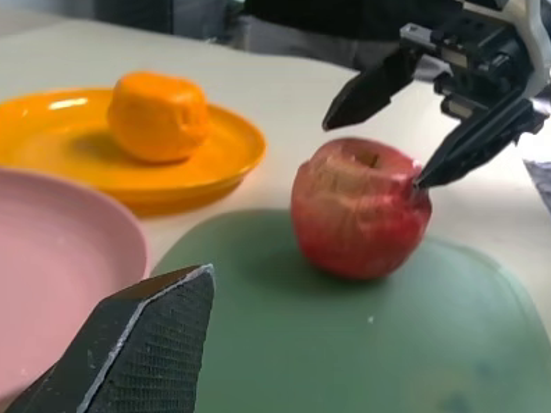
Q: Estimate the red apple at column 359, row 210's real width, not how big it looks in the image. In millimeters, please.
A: 71 millimeters.
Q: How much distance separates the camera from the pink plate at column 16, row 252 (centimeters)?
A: 27.2 centimeters.
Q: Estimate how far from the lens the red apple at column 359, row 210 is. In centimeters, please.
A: 27.0 centimeters.
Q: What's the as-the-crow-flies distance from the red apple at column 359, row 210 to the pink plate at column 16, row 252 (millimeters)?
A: 174 millimeters.
